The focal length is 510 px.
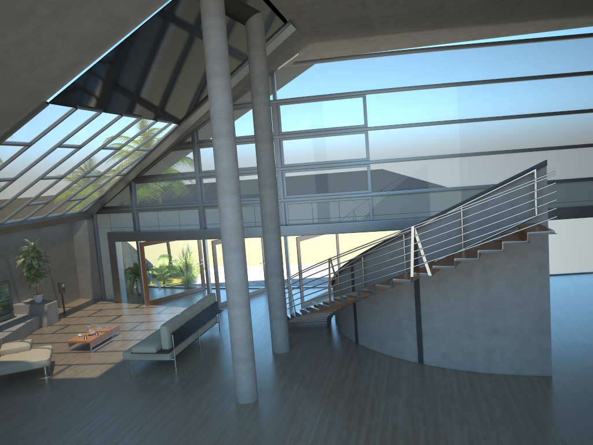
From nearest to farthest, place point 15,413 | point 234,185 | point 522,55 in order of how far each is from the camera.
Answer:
point 234,185 < point 15,413 < point 522,55

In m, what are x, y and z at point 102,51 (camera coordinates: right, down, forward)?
(-3.12, -2.75, 8.28)

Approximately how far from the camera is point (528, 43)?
44.0 ft

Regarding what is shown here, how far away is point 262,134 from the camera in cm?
1033

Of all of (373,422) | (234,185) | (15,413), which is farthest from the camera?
(15,413)

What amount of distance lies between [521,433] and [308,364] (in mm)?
4167

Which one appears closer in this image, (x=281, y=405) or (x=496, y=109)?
(x=281, y=405)

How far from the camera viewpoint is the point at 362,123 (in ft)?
45.6

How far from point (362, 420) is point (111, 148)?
8527 millimetres

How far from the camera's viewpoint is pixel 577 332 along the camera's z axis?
421 inches

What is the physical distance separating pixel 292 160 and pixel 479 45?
5.74 m

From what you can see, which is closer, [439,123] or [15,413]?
[15,413]

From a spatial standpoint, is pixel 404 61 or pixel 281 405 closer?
pixel 281 405

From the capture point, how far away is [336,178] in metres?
14.2

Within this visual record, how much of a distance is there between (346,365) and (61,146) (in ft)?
23.7

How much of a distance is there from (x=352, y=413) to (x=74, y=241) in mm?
12782

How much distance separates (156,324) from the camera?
13.6m

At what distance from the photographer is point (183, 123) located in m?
13.5

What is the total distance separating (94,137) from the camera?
11.1 m

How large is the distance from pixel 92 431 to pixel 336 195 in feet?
28.0

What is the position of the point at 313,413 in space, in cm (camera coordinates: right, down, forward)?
(27, 298, 802)

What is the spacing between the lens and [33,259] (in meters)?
14.3

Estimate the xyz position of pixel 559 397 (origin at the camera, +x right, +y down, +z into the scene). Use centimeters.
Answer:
(407, 270, 793)
